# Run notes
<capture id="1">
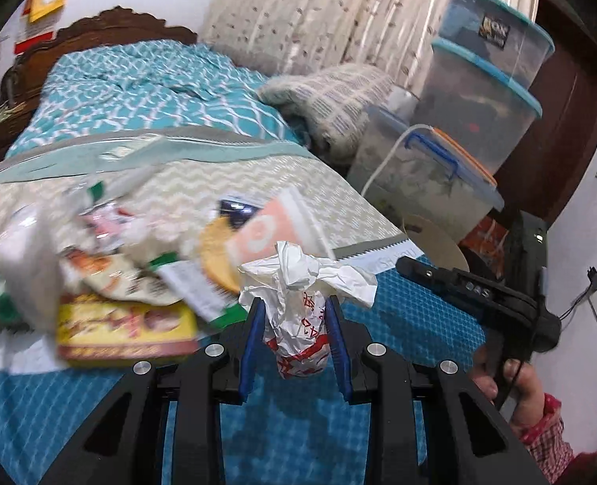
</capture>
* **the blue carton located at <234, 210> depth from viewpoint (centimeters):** 25.5
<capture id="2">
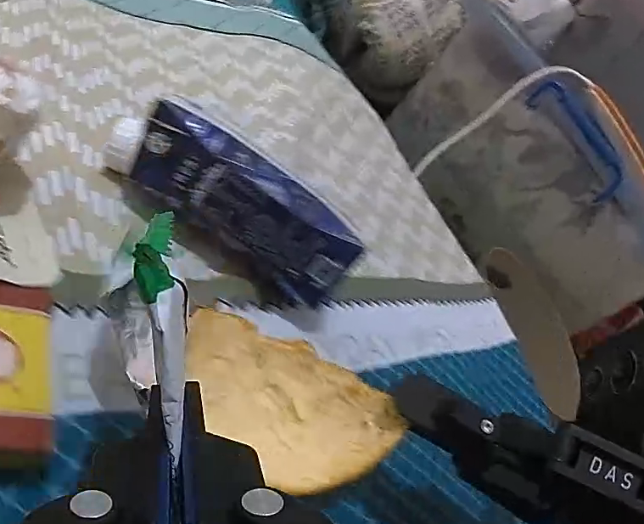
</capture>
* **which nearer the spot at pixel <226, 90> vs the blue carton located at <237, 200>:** blue carton located at <237, 200>
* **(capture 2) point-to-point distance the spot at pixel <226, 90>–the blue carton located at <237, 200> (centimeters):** 18.7
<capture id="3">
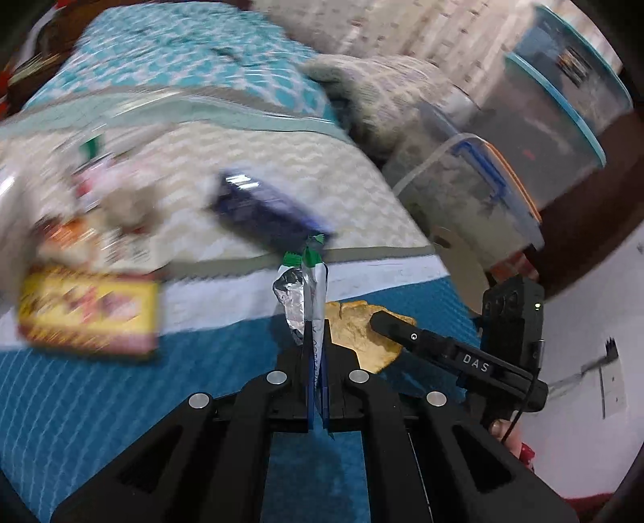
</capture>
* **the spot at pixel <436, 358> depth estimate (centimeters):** 14.6
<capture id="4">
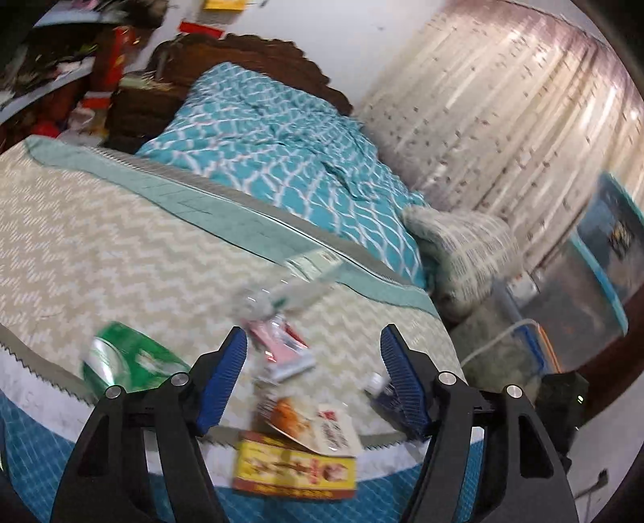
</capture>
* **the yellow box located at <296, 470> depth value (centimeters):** 16.8
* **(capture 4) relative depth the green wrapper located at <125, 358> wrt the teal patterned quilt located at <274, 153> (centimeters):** -71.6
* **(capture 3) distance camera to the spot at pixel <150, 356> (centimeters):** 13.9
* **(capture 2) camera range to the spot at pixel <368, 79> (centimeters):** 74.0
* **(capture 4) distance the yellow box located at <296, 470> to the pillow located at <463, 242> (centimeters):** 79.6
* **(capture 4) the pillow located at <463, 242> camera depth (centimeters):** 71.4
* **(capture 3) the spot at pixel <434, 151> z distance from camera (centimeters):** 50.8
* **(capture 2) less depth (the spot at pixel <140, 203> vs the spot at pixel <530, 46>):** spot at pixel <140, 203>
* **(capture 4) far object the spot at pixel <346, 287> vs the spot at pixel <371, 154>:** spot at pixel <371, 154>
